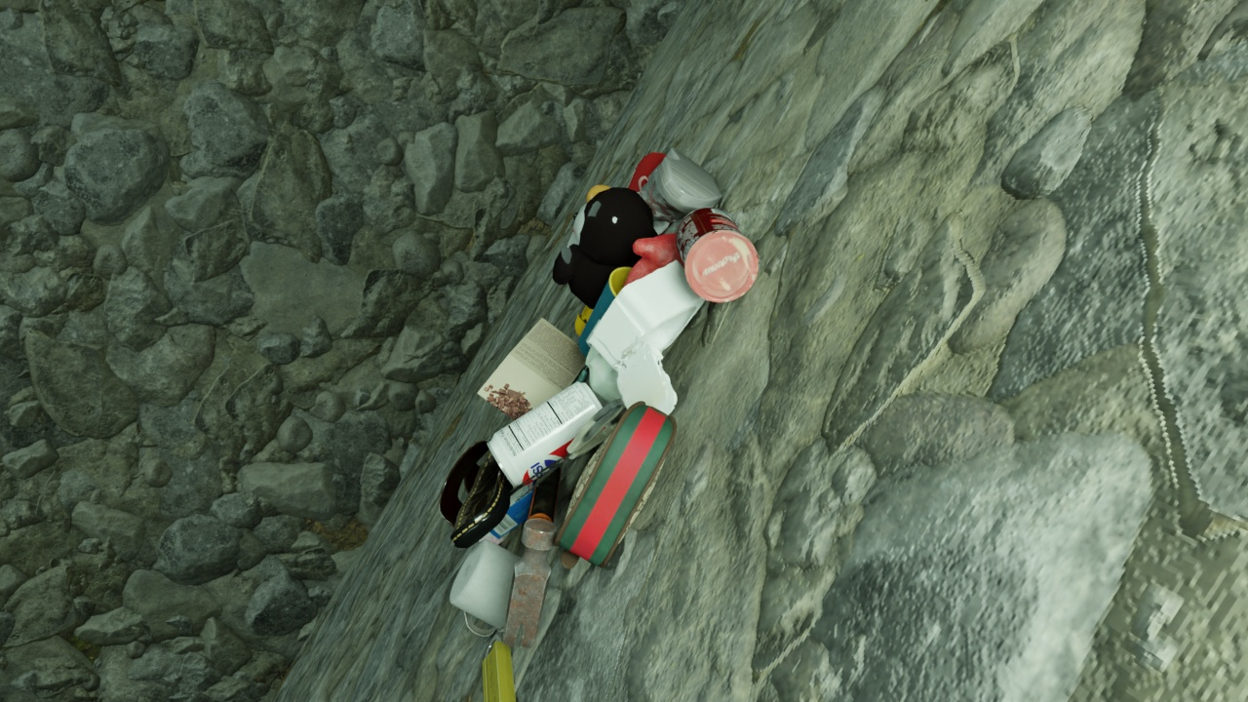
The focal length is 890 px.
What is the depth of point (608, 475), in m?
0.808
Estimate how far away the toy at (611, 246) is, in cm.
117.5
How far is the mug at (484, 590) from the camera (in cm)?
100.8
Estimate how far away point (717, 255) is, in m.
0.873
